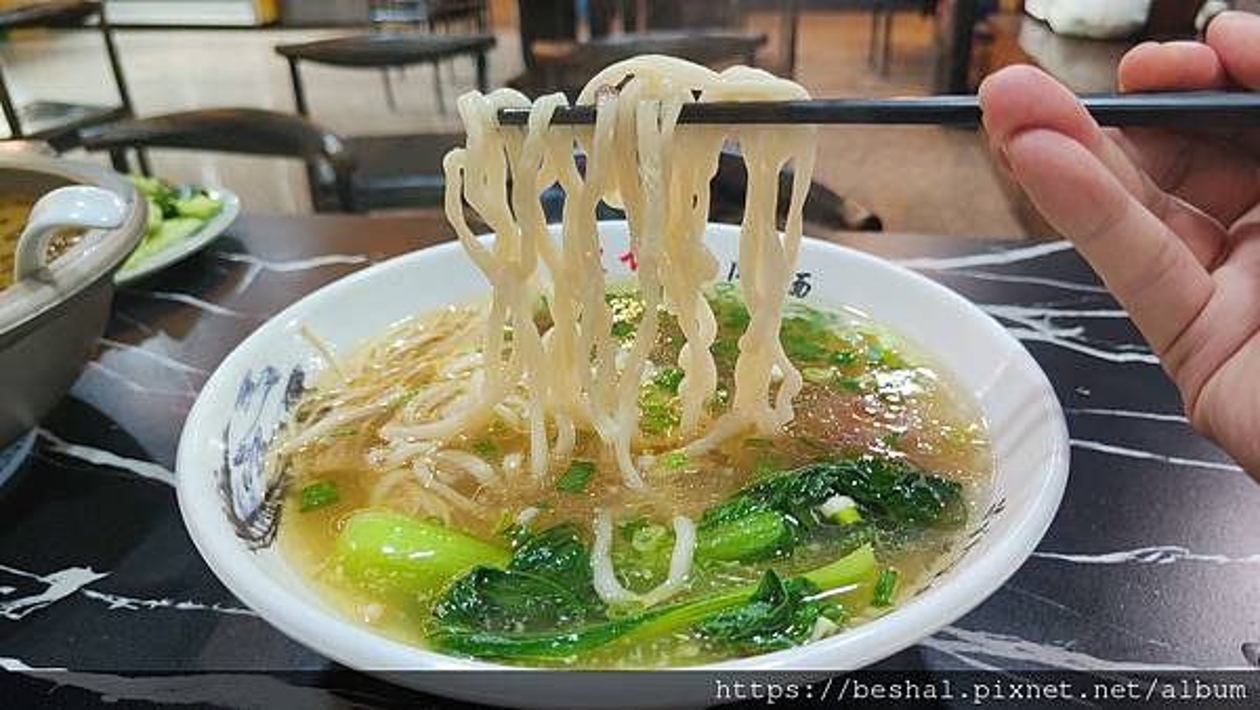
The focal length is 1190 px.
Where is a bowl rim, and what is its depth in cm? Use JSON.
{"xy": [807, 656], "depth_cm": 25.5}
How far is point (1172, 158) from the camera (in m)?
0.356
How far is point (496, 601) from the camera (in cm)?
30.5
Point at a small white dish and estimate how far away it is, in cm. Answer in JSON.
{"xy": [187, 242], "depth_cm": 53.2}
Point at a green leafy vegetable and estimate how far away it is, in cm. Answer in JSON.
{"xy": [586, 637], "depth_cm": 29.1}
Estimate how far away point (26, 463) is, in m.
0.393
